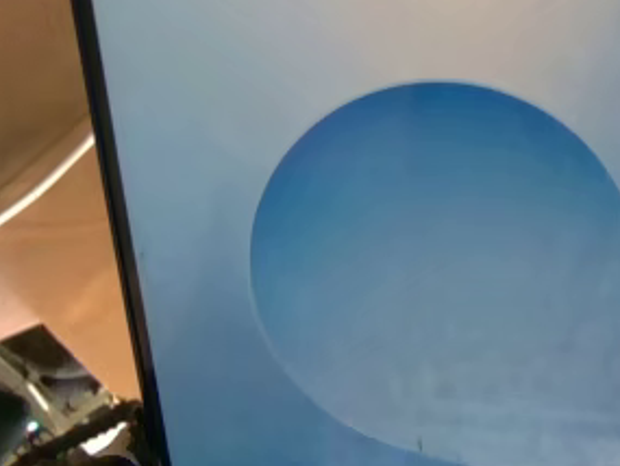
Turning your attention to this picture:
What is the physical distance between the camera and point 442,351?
8.5 cm

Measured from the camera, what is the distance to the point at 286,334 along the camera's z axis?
0.293 ft

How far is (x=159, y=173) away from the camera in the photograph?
8.7cm

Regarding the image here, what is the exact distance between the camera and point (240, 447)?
3.78 inches

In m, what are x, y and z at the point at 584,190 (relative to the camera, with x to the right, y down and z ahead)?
(0.031, -0.005, 0.075)

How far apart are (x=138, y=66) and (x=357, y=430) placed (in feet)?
0.166

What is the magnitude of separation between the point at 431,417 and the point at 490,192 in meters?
0.030

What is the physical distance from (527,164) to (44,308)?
838 millimetres

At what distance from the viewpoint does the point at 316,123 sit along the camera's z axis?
0.081 m

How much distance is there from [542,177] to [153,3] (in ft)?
0.152

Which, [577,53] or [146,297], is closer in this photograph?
[577,53]

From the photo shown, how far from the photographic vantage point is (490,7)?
72 mm

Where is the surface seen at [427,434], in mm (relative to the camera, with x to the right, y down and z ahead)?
(15, 26, 89)

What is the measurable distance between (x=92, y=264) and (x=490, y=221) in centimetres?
79.7

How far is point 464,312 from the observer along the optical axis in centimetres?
8.3

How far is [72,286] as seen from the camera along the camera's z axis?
0.828 meters

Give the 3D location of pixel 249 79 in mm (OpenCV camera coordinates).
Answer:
(-6, -17, 81)

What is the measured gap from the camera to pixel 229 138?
0.084 m
